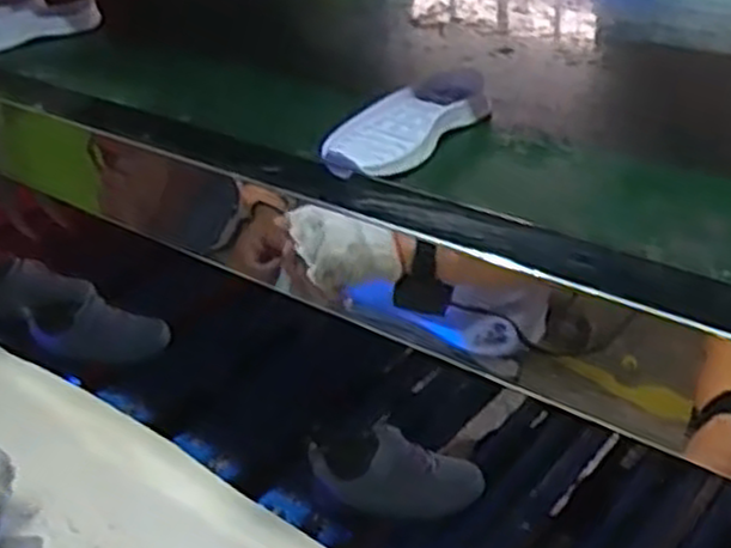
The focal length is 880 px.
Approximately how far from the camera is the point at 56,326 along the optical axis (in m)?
1.04

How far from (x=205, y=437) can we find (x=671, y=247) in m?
0.60

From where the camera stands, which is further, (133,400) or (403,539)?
(133,400)

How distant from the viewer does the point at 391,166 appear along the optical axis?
60.6cm

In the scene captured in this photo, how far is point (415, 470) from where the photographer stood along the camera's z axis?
0.80 metres

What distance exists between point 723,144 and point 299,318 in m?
0.52

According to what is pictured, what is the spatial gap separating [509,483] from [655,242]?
41.9 cm

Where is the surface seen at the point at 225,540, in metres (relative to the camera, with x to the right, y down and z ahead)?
(-0.114, 0.217, 0.713)

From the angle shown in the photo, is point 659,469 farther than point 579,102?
Yes

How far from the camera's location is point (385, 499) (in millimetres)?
801

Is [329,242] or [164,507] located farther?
[329,242]

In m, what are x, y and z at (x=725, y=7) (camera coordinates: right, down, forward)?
(0.347, -0.256, 0.849)

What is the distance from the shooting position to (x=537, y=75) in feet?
2.42

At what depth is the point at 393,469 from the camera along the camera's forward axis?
0.80m

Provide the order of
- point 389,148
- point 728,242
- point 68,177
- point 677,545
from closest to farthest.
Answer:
point 728,242 → point 389,148 → point 677,545 → point 68,177

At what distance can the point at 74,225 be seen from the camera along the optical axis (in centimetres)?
122.7

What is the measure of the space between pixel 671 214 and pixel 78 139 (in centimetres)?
77.4

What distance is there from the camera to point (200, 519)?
0.74 m

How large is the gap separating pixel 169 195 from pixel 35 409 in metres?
0.53

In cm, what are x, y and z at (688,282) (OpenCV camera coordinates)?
(17.0, 0.5, 45.8)

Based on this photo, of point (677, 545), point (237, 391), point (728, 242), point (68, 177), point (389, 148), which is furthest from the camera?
point (68, 177)

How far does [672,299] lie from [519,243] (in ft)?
0.30

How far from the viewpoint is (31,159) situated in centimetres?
105.8
